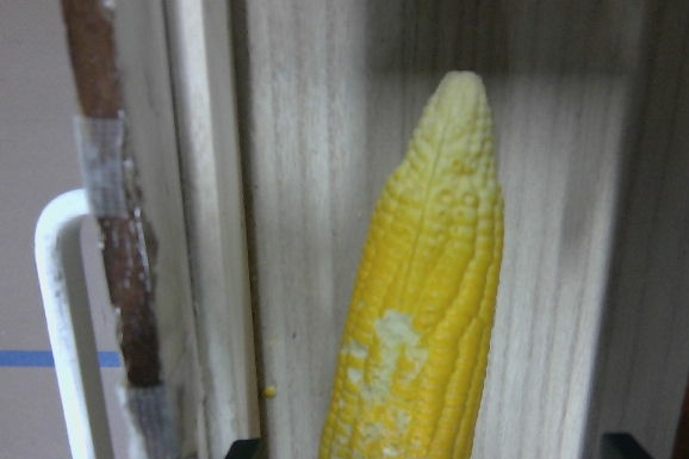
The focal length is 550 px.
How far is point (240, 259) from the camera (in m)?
0.18
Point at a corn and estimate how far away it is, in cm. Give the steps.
Location: (398, 432)
Edge pixels: (353, 296), (493, 322)
Size in pixels = sqrt((493 - 353)**2 + (322 - 296)**2) = 142 px
Real size ~ 4.3 cm
Distance = focal length * real size / size in pixels = 550 * 4.3 / 142 = 16.7 cm
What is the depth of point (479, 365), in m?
0.17
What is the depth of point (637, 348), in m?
0.22
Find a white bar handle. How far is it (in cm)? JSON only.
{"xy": [56, 235], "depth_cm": 15.6}
